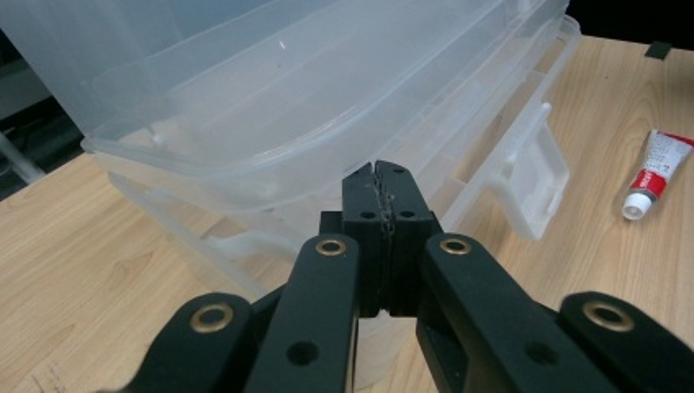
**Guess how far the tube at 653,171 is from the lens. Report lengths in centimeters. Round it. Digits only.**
28

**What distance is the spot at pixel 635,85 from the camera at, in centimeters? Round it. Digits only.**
39

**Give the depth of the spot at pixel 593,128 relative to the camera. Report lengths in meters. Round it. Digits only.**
0.35

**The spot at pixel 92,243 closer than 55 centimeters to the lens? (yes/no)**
yes

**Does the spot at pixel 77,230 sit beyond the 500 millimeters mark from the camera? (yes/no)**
no

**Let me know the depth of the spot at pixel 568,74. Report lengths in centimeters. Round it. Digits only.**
42

